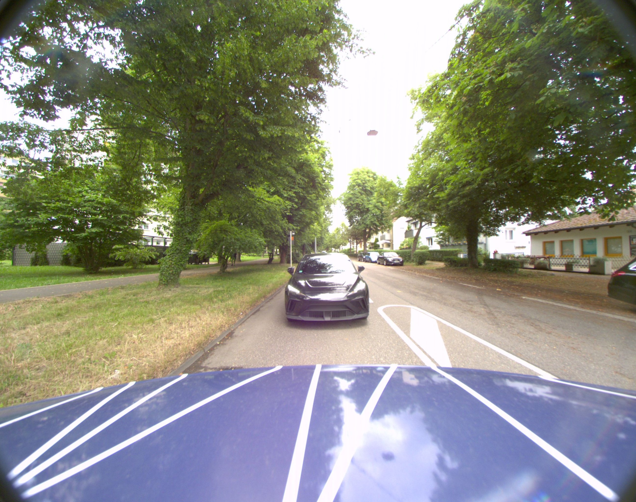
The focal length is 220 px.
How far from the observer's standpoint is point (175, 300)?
21.1 feet

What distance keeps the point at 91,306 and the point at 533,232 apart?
25859 millimetres

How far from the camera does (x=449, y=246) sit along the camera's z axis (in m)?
25.4

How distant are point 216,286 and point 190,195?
14.1 feet

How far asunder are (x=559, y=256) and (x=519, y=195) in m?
8.47

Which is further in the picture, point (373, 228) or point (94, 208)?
point (373, 228)

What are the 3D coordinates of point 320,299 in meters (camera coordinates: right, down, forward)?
(0.03, 0.89, 4.35)

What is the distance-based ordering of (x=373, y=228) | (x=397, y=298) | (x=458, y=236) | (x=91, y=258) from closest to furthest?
1. (x=397, y=298)
2. (x=91, y=258)
3. (x=458, y=236)
4. (x=373, y=228)

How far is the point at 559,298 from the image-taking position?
727 centimetres

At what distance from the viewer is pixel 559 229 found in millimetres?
15787

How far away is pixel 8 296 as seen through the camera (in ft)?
23.2

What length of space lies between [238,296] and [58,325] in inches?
152

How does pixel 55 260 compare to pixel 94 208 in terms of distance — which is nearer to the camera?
pixel 94 208

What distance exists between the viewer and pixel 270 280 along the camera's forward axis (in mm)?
11867

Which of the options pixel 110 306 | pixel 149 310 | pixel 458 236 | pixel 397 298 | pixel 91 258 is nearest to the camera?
pixel 149 310

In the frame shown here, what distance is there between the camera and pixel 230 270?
1689cm

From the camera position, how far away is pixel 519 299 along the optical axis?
7.07 m

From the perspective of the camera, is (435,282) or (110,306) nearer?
(110,306)

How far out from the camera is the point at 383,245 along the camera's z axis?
5483 cm

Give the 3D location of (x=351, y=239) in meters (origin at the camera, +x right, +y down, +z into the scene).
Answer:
(8.20, -3.68, 57.06)

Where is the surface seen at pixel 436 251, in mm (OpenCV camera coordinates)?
(13591, -188, 25785)

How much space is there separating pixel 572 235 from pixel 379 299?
1720cm

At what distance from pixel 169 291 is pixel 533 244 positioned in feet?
79.7
